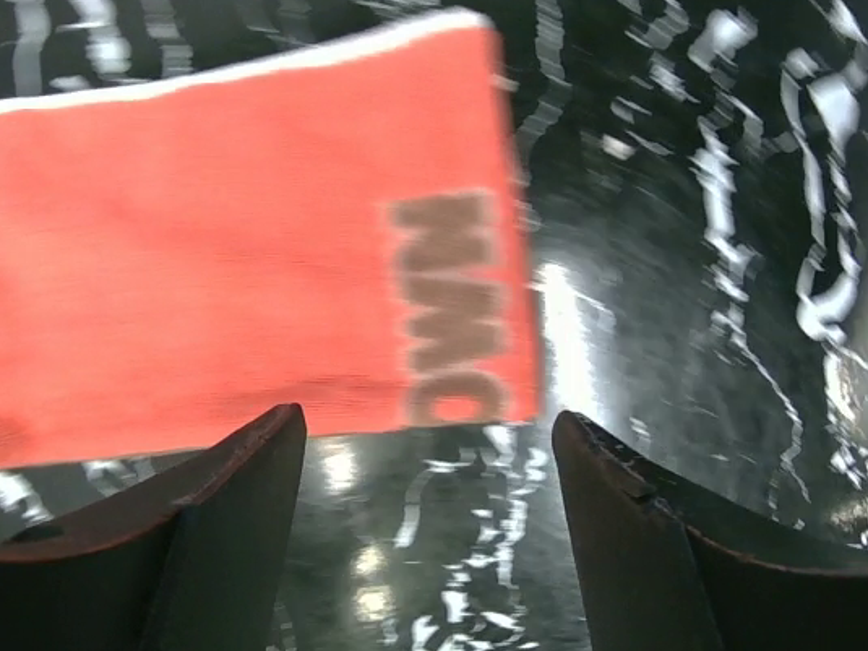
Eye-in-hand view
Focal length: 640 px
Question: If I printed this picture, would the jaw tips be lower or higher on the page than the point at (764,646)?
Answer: Higher.

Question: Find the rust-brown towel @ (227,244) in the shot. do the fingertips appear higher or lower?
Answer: Lower.

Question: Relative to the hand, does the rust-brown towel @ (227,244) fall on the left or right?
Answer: Left.

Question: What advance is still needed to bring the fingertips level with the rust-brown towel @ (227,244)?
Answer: 9.5 centimetres.

